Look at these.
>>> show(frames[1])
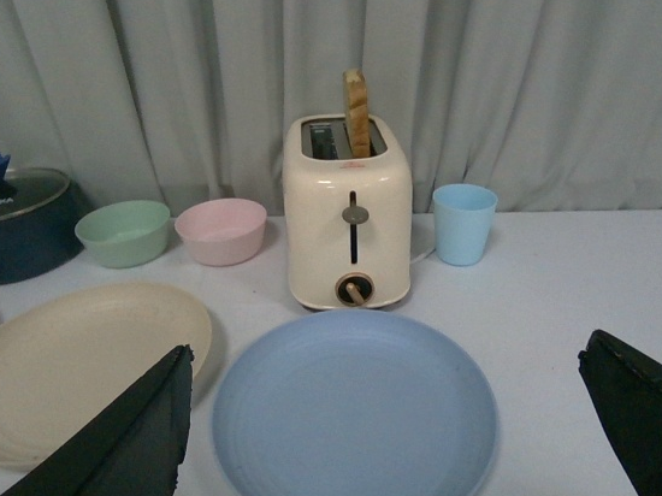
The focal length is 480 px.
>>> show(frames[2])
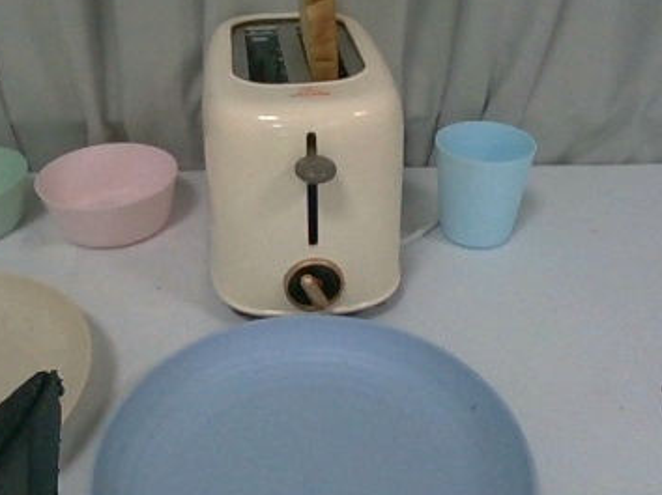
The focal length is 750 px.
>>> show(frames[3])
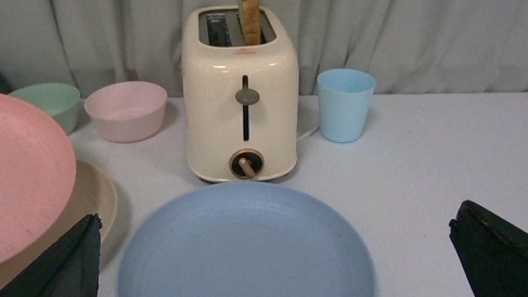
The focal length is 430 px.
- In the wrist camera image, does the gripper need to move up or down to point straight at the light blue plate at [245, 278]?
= down
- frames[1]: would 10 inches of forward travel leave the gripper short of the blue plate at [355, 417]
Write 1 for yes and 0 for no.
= 0
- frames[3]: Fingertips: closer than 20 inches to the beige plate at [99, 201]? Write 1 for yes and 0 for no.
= 1
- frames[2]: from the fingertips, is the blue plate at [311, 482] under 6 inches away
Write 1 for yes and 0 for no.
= 0
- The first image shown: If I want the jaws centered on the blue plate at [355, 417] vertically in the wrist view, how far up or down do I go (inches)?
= down by 10.1
